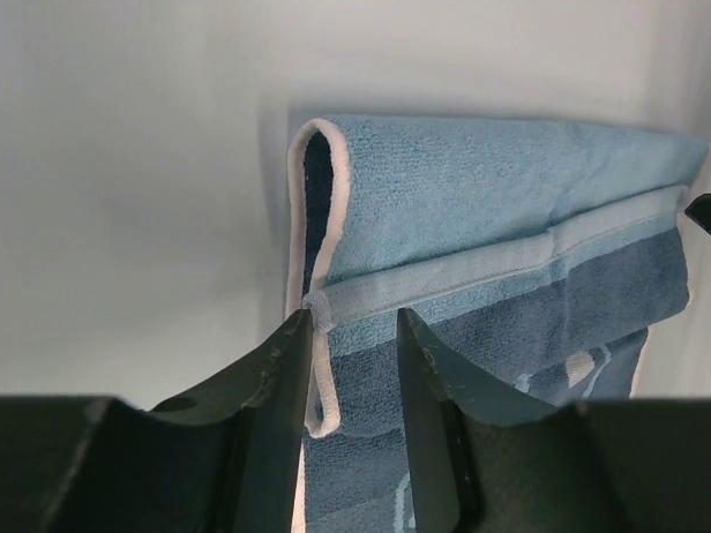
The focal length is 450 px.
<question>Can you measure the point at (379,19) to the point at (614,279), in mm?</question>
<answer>183</answer>
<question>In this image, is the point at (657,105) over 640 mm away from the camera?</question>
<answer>no</answer>
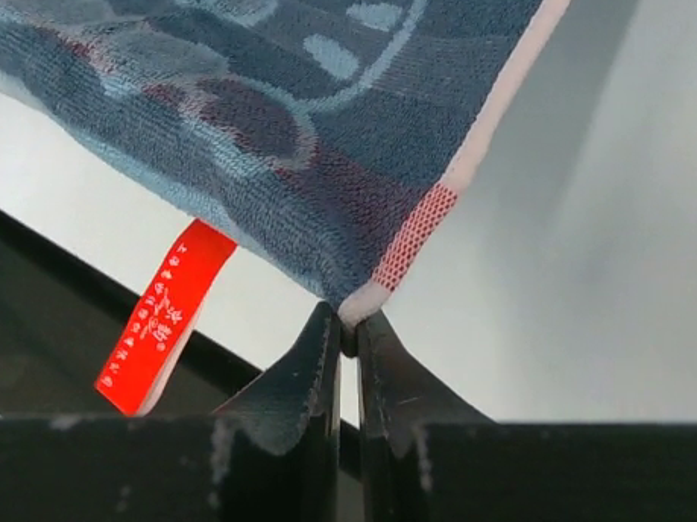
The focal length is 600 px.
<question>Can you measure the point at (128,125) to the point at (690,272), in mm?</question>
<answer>196</answer>
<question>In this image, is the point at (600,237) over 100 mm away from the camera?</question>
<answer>yes</answer>
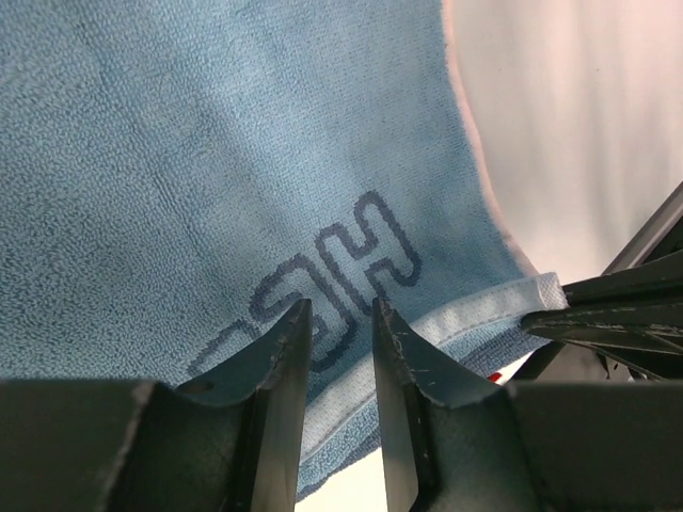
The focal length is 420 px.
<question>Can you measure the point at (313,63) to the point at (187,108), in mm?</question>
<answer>44</answer>
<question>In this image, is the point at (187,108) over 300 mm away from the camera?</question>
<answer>no</answer>
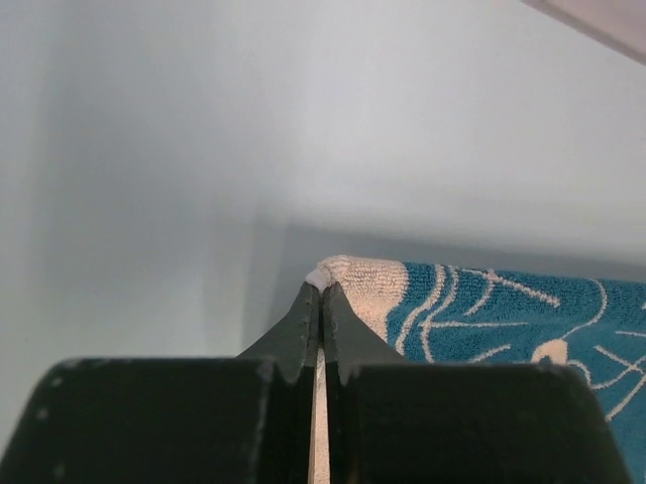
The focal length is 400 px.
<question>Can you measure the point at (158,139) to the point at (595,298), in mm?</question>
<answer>230</answer>
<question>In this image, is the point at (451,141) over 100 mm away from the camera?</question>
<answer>yes</answer>
